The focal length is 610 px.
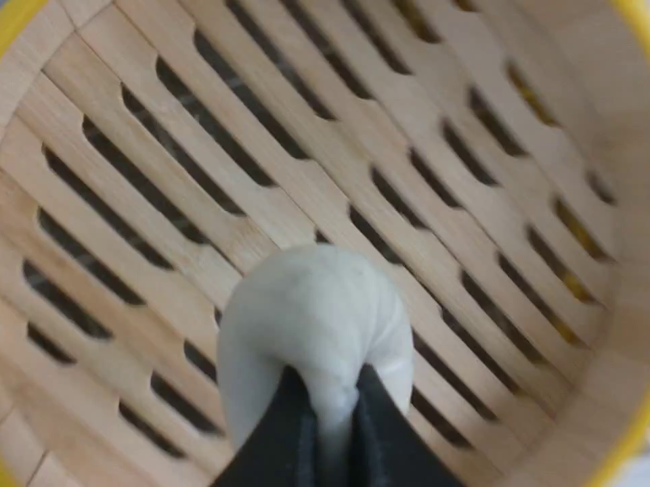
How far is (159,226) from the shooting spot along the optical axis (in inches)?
7.79

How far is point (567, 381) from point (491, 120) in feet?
0.325

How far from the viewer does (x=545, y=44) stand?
209 mm

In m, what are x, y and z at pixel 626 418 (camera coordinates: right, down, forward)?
(0.100, 0.058, 0.208)

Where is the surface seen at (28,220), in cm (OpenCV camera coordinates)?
(-9.2, -0.7, 18.8)

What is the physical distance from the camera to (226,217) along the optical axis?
20.2 centimetres

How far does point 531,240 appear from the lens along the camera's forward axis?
0.742 feet

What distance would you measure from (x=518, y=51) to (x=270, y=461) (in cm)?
17.5

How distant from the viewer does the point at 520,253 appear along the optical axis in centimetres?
22.2

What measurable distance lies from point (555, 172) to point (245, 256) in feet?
0.371

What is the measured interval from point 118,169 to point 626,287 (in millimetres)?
181

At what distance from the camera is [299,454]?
8.3cm

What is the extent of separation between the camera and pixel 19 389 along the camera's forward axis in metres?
0.189

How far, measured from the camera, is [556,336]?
22.9 centimetres

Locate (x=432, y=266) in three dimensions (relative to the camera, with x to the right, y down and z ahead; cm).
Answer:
(3.8, 0.8, 21.8)

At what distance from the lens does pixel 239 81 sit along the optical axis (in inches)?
7.90

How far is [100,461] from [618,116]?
0.674 feet

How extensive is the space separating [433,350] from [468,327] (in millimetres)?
16
